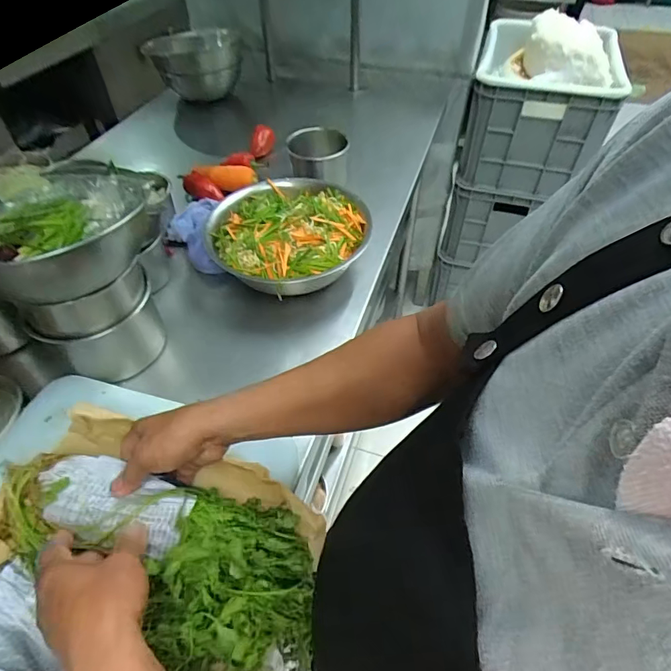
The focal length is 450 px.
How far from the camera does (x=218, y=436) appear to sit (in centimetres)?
40.0

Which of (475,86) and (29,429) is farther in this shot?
(475,86)

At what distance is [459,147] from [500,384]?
125.8cm

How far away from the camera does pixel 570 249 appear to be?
0.224 metres

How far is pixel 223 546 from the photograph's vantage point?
15.10 inches

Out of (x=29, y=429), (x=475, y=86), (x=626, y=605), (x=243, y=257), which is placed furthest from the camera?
(x=475, y=86)

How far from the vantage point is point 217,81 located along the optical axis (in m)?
1.082

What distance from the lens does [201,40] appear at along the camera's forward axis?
45.15 inches

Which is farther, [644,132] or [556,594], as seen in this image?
[644,132]

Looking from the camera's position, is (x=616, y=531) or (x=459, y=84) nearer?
(x=616, y=531)

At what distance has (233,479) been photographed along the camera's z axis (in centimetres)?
47.0

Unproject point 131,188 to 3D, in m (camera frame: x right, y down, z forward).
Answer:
(-0.213, -0.153, 0.467)

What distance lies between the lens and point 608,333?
0.174m

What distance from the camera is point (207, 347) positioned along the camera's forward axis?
675 millimetres

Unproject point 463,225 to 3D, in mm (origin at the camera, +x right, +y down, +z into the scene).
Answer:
(396, -338, 1377)

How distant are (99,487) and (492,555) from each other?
370 millimetres

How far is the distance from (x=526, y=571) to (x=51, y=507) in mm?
413

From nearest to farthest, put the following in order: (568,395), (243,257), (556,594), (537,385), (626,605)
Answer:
(626,605), (556,594), (568,395), (537,385), (243,257)

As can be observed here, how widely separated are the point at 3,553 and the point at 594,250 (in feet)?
1.796

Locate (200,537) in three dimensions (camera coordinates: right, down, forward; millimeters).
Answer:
(-117, 175, 388)

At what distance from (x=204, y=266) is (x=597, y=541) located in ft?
2.223

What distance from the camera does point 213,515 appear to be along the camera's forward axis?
406 mm

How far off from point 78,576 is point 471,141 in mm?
1250
